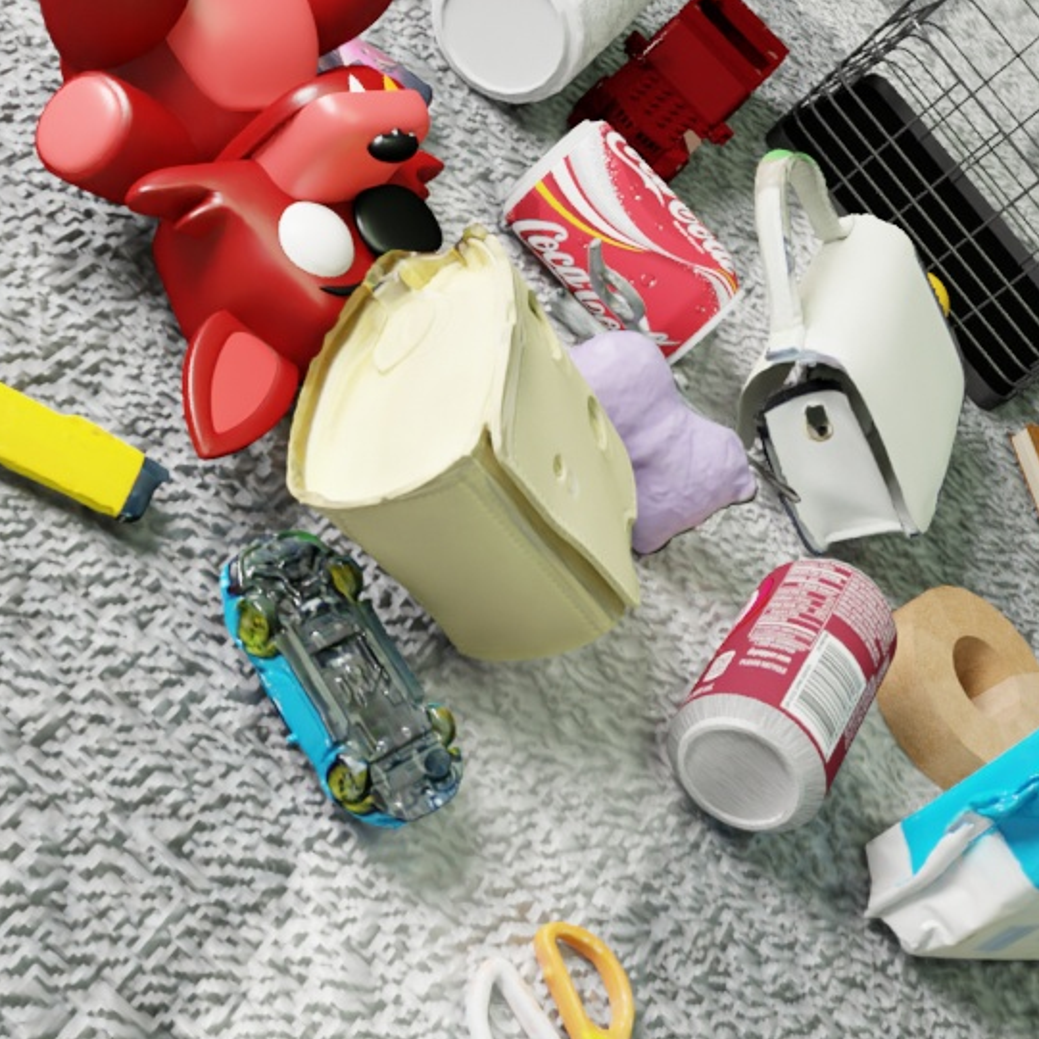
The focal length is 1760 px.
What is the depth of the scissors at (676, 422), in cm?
73.3
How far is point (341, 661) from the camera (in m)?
0.557
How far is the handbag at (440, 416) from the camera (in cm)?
61.0
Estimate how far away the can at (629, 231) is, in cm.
79.1
